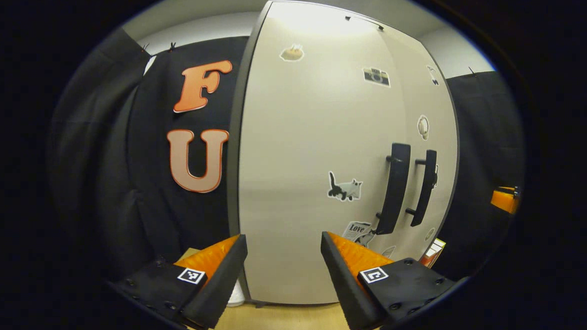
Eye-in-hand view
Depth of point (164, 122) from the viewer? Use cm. about 58.6 cm
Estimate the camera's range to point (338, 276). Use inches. about 3.0 in
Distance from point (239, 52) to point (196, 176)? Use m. about 0.800 m
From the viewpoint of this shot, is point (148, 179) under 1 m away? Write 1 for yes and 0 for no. 1
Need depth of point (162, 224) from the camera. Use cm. about 60.9 cm
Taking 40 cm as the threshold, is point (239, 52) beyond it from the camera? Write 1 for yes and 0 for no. 1
